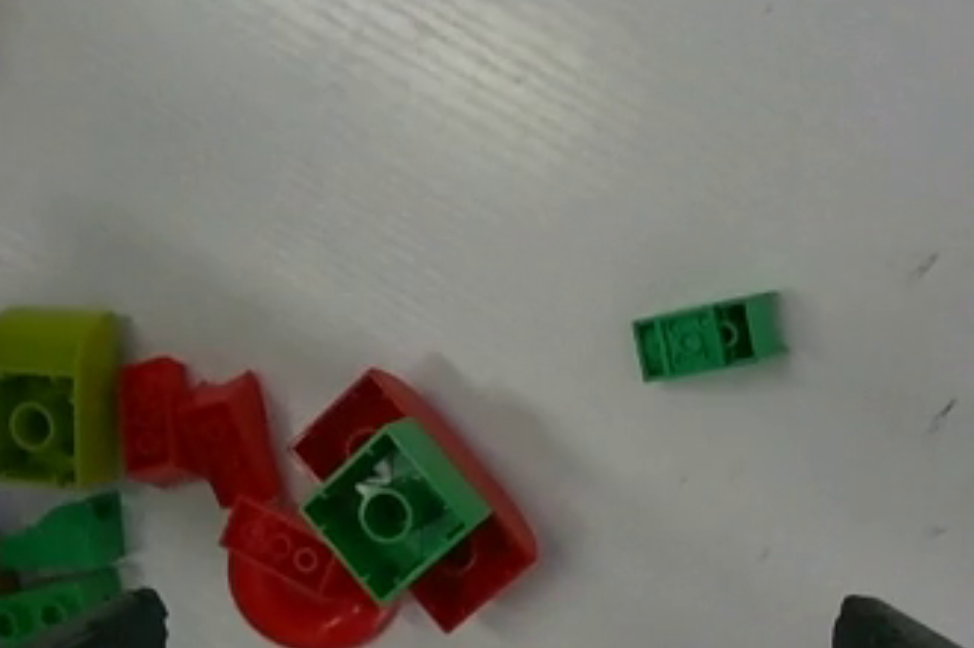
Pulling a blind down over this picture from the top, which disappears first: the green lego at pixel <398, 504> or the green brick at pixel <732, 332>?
the green brick
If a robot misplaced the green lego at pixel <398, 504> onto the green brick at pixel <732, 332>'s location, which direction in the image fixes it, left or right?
left
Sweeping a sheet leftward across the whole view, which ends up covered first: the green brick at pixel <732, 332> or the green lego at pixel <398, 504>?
the green brick
